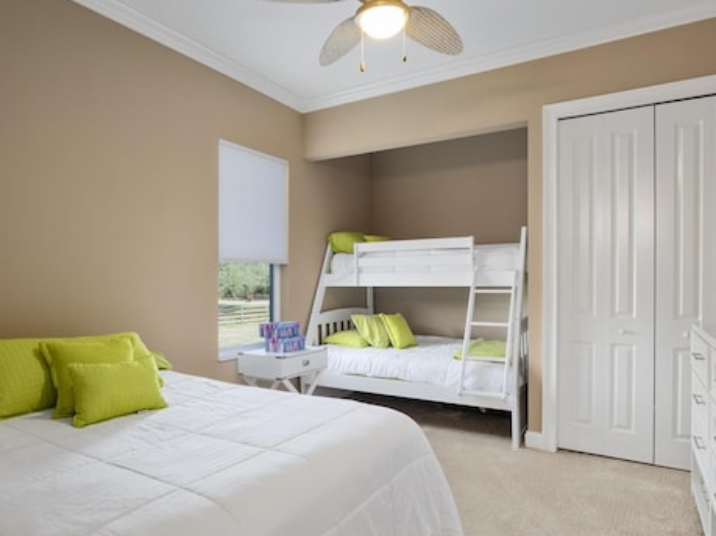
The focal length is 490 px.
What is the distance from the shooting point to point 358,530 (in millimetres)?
1517

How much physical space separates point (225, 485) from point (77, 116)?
242 centimetres

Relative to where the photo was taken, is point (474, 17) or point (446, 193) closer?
point (474, 17)

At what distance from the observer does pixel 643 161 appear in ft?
10.7

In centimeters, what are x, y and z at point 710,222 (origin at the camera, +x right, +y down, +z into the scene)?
(212, -27, 308)

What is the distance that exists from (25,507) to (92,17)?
9.08 feet

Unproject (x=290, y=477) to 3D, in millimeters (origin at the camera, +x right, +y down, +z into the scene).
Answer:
(-198, 612, 1396)

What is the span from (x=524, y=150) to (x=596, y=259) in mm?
1827

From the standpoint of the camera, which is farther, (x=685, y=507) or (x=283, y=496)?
(x=685, y=507)

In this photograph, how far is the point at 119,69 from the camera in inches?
118

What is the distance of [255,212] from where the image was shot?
400 centimetres

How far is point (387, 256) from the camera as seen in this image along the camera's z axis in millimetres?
4349

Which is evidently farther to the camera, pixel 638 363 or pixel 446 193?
pixel 446 193

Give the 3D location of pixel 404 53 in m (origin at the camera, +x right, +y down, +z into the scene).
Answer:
(0.32, -1.50, 3.53)

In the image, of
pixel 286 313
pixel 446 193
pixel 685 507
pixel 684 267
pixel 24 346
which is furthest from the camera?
pixel 446 193

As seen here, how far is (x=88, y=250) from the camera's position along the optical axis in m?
2.80

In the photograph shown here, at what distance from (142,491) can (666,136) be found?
11.4 ft

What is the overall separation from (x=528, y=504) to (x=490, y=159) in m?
3.39

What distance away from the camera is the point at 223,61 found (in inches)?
143

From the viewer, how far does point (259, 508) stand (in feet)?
4.11

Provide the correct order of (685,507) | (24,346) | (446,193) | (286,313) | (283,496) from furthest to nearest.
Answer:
(446,193), (286,313), (685,507), (24,346), (283,496)

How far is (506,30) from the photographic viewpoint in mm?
3310

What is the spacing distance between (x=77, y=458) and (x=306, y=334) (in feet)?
9.93
